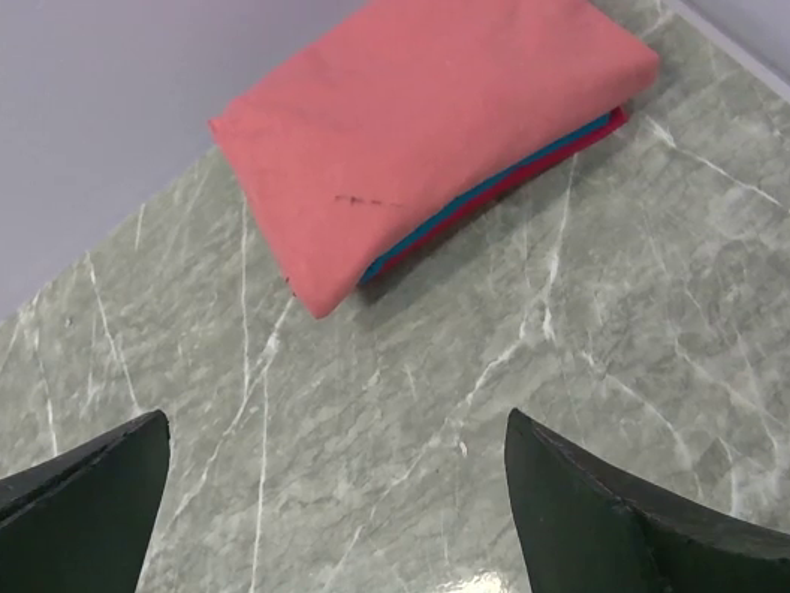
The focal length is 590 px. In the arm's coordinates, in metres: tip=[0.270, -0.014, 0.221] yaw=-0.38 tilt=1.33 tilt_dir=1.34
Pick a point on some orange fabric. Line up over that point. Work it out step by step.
Orange fabric: pixel (424, 96)
Where the gripper would land: (552, 530)
Error right in the image ≈ -0.029 m
Error up in the image ≈ 0.265 m
Image right, in the arm's axes = (cos(yaw), sin(yaw)) = (cos(-0.38), sin(-0.38)) = (0.929, -0.371)
Image up, in the arm's axes = (-sin(yaw), cos(yaw)) = (0.371, 0.929)
Move = error right × image right + error up × image up = -0.029 × (0.929, -0.371) + 0.265 × (0.371, 0.929) = (0.071, 0.257) m
Goal = tip + move = (0.270, -0.014) + (0.071, 0.257) = (0.341, 0.243) m
Distance to move = √(0.071² + 0.257²) = 0.267 m
Lined up already (within 0.02 m)? 0.267 ≥ 0.02, so no
